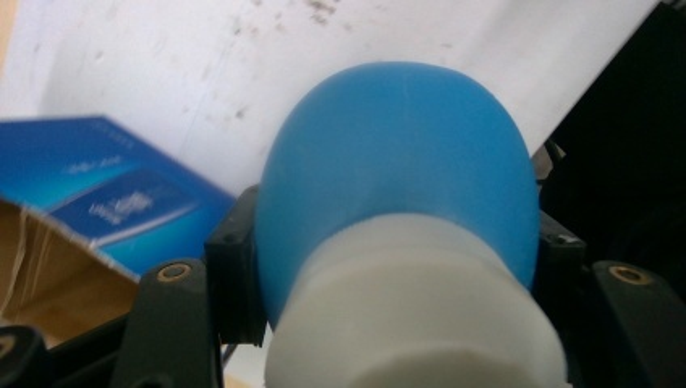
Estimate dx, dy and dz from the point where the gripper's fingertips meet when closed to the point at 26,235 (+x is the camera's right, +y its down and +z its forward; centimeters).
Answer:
(-21.6, 1.9, 11.4)

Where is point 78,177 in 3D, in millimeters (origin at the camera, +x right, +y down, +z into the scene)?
(-201, -13, 264)

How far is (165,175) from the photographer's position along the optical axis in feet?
1.093

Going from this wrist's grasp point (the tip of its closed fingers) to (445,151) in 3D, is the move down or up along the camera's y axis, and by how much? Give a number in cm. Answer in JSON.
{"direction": "up", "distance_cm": 1.7}

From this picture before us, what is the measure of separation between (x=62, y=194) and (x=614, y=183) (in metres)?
0.601

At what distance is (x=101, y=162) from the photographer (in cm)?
29.5

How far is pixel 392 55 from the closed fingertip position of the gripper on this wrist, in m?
0.242

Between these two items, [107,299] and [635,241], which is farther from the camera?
[635,241]

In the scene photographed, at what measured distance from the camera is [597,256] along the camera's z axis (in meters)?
0.443

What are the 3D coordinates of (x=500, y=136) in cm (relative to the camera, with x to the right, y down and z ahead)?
(3.7, -1.4, 8.2)

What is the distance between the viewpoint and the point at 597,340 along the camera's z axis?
0.215 ft

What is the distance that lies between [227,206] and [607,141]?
48.0 centimetres

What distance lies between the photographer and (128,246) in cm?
23.5

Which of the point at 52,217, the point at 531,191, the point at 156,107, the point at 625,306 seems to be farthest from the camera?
the point at 156,107

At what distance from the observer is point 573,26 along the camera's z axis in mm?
290

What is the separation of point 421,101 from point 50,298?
0.331 meters

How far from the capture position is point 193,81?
34.4 centimetres

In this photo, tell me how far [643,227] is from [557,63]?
25.4cm

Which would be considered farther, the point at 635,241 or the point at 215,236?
the point at 635,241

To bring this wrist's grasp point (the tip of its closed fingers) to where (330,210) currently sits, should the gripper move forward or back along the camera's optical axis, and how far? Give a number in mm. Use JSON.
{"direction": "back", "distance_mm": 41}

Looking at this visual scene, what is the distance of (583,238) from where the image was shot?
1.573 ft

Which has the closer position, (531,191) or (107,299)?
(531,191)

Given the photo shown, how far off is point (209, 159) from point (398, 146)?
0.329 metres

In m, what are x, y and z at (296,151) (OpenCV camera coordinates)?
(-0.011, -0.010, 0.080)

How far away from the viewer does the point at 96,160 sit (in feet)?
0.961

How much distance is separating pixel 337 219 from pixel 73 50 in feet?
1.368

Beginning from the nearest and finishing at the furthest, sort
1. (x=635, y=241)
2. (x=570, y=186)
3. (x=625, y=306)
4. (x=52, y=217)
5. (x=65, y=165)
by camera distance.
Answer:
1. (x=625, y=306)
2. (x=52, y=217)
3. (x=65, y=165)
4. (x=635, y=241)
5. (x=570, y=186)
